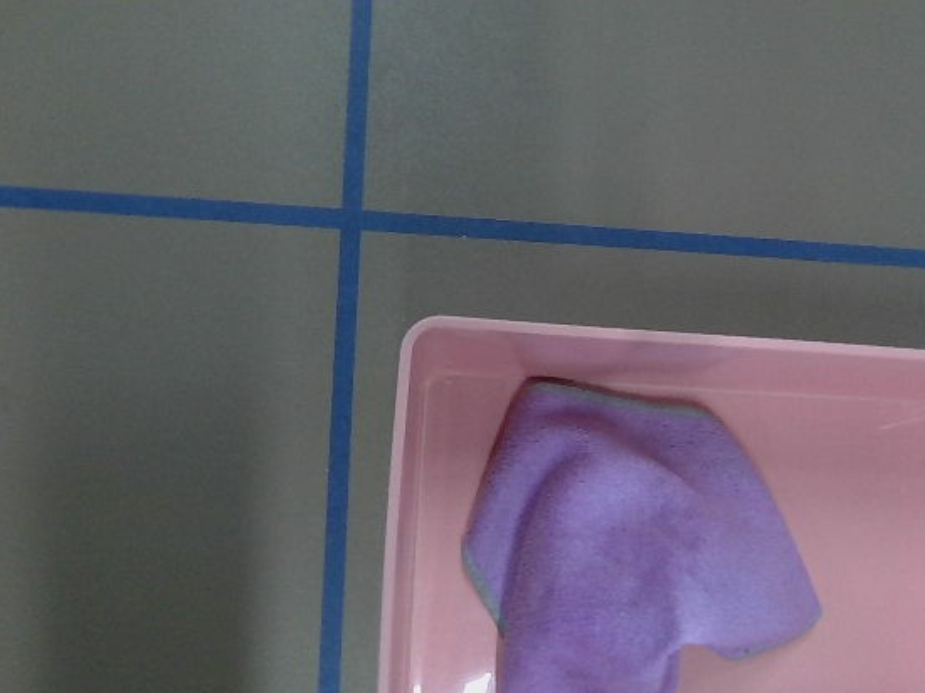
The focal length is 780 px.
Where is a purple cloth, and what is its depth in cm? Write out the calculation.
Position in the image: (628, 587)
Opposite edges: (496, 665), (737, 443)
Span in the image = sqrt((737 - 496)^2 + (665 - 443)^2) = 328 px
Actual span ≈ 15.8 cm
Distance = focal length * actual span / span in the image = 780 * 15.8 / 328 = 37.6 cm
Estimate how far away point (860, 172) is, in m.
0.421
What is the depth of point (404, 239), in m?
0.387
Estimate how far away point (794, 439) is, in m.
0.403
